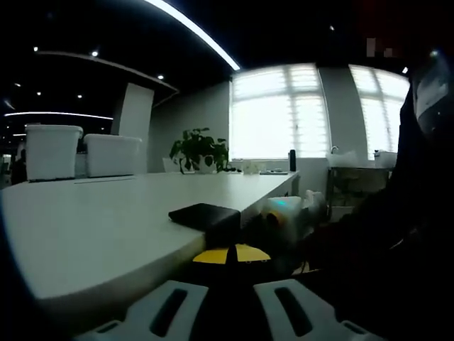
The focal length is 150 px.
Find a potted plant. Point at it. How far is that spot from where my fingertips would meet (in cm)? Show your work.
Where the fingertips would meet: at (228, 230), depth ≈ 12.4 cm
Potted plant: at (197, 149), depth ≈ 97.2 cm
Ahead = object depth - fingertip depth = 97.2 - 12.4 = 84.8 cm
Right of the fingertips ≈ -22.5 cm
Down from the fingertips ≈ -20.8 cm
Total distance = sqrt(ahead^2 + right^2 + down^2) = sqrt(84.8^2 + (-22.5)^2 + (-20.8)^2) = 90.2 cm
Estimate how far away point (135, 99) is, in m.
2.412
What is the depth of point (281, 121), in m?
2.250
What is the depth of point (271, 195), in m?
0.306
